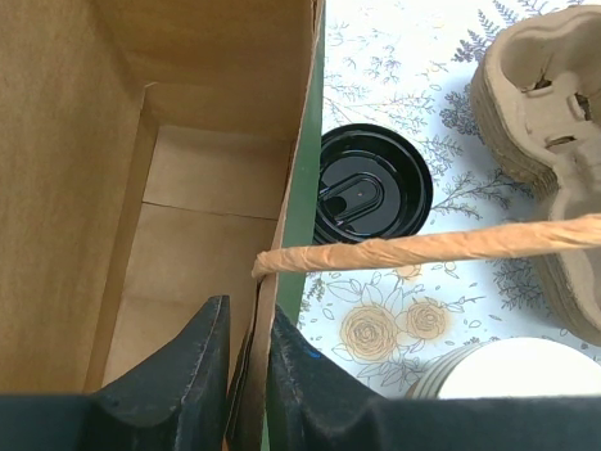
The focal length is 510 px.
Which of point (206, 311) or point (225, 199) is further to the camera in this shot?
point (225, 199)

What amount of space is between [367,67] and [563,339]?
0.818 ft

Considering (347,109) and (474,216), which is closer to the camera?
(474,216)

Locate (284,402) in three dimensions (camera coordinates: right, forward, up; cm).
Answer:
(-0.2, 7.5, -2.7)

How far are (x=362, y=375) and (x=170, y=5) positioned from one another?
25.8 cm

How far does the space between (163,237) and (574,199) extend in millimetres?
264

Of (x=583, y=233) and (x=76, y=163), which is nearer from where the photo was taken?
(x=583, y=233)

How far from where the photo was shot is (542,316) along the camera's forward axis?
0.363 meters

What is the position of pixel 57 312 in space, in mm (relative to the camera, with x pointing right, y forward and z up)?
(-129, 252, -46)

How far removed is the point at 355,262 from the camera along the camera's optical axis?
0.369ft

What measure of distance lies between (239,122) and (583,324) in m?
0.247

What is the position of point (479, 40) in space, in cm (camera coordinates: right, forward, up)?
(14.4, 43.0, 14.9)

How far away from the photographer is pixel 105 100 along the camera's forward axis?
28.2 centimetres

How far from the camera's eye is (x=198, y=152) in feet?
1.203

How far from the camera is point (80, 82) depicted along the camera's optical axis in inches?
9.91

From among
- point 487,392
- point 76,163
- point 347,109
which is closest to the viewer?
point 487,392

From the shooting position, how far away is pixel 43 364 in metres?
0.242

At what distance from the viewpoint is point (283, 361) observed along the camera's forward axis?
94 mm

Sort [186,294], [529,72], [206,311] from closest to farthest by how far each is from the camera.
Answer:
[206,311] → [186,294] → [529,72]

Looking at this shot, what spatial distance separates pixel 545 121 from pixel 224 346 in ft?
1.081

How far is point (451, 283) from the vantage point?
0.369 metres

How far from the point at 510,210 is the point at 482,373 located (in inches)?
7.51

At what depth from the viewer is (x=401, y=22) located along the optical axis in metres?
0.435
